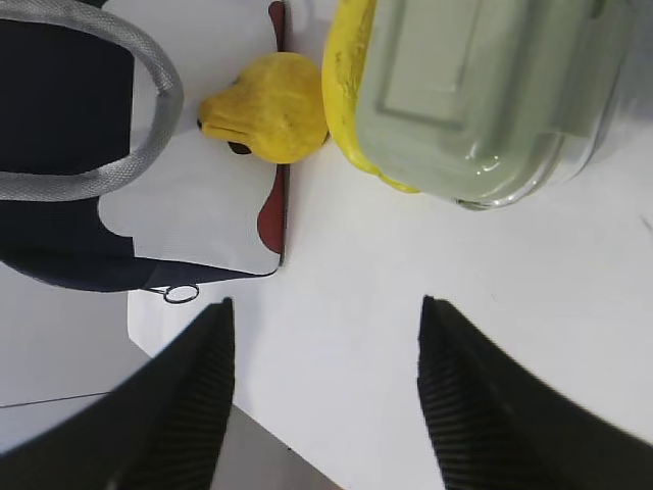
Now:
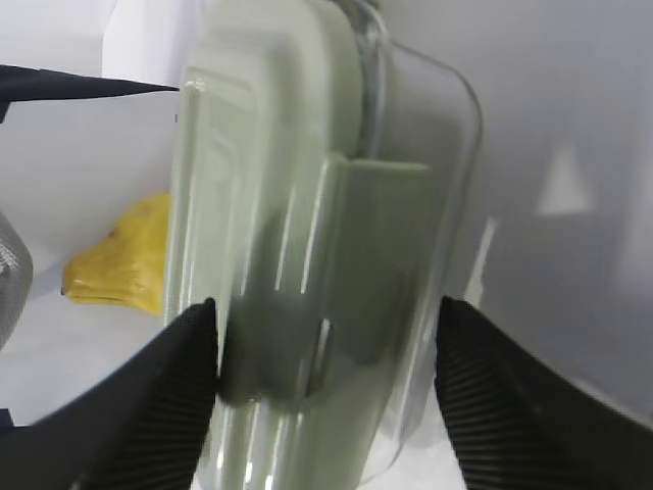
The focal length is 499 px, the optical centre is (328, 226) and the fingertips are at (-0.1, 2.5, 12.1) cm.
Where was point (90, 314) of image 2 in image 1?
[208, 158]
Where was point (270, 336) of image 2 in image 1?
out of view
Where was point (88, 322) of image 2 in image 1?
[206, 165]
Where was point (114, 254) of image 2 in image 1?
[243, 93]
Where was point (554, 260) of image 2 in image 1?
out of view
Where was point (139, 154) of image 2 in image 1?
[241, 32]
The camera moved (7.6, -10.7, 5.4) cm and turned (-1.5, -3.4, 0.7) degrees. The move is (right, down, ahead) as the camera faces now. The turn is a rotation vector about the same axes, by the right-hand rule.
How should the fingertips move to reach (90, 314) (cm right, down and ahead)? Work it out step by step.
Same point in image 1: (208, 158)
Lens distortion: small
Without the rotation = (208, 158) rotated by (1.5, 3.4, -0.7) degrees = (238, 147)
Parallax in y = 147 - 314 = -167 px
Pixels from centre = 147 - 226 = -79 px
Depth = (focal length * move down - pixels from centre * move ahead) / parallax = (499 * (-10.7) - (-79) * 5.4) / (-167) = (-5339.3 - (-426.6)) / (-167) = -4912.7 / (-167) = 29.4 cm
Right of the camera = (x - centre x) * depth / focal length = (90 - 328) * 29.4 / 499 = -14.0 cm
Down from the camera = (y - centre y) * depth / focal length = (314 - 226) * 29.4 / 499 = 5.2 cm
Offset = (right, down, depth) - fingertips = (-14.0, 5.2, 29.4) - (-0.1, 2.5, 12.1) = (-13.9, 2.7, 17.3) cm
Between the fingers? no
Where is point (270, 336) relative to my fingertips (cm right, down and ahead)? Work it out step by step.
Same point in image 1: out of view, so can't triangulate
Depth ≈ 10.3 cm
Right of the camera = (x - centre x) * depth / focal length = (270 - 328) * 10.3 / 499 = -1.2 cm
Down from the camera = (y - centre y) * depth / focal length = (336 - 226) * 10.3 / 499 = 2.3 cm
Offset = (right, down, depth) - fingertips = (-1.2, 2.3, 10.3) - (-0.1, 2.5, 12.1) = (-1.1, -0.2, -1.8) cm
Between the fingers? yes
